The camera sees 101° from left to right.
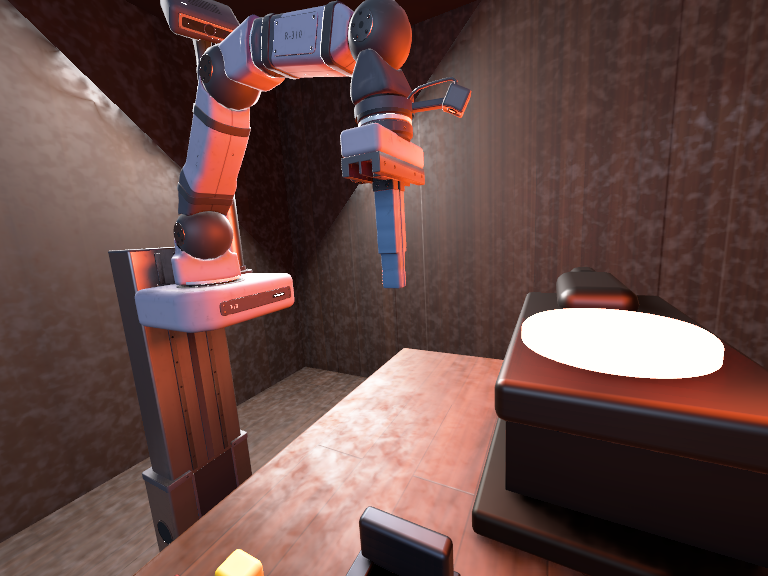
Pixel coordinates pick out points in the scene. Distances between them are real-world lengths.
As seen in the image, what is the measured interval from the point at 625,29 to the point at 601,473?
2311 millimetres

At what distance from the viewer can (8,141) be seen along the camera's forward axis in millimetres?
1450

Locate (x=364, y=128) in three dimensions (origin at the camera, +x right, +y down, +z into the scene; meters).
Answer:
(-0.019, -0.159, 0.318)

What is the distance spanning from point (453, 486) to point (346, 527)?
191 mm

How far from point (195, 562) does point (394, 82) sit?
67.4 cm

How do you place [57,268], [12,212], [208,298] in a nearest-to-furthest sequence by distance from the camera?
[208,298]
[12,212]
[57,268]

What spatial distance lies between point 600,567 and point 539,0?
2577 mm

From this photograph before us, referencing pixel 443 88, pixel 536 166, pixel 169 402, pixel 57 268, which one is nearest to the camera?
pixel 169 402

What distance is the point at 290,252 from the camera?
3036mm

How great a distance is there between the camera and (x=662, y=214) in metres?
1.772

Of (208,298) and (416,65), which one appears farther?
(416,65)

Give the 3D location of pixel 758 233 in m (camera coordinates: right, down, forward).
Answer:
(1.900, -0.277, 1.614)

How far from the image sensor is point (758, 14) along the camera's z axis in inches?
58.64

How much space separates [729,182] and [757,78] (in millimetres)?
476

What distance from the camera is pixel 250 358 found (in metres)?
2.658

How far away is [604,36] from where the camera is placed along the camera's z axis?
1.753m

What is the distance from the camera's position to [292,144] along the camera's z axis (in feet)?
9.338

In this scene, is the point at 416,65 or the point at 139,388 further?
the point at 416,65

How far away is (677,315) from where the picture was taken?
0.645 meters

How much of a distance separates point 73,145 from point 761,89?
3.426 metres

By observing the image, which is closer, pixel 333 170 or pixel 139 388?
pixel 139 388

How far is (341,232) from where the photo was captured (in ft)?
9.090

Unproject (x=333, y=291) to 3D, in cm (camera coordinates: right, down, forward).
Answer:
(-46.4, 3.2, 292.4)
